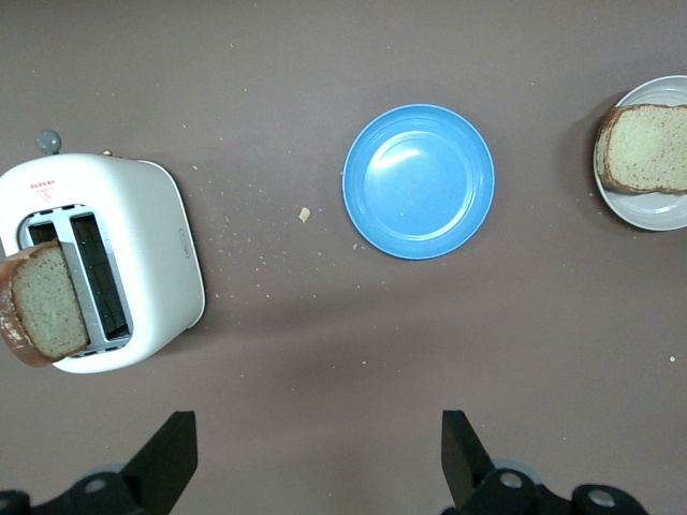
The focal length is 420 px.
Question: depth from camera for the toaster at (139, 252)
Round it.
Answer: 42cm.

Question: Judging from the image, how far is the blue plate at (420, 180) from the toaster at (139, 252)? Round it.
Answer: 35cm.

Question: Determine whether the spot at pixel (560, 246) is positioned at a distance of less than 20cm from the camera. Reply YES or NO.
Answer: NO.

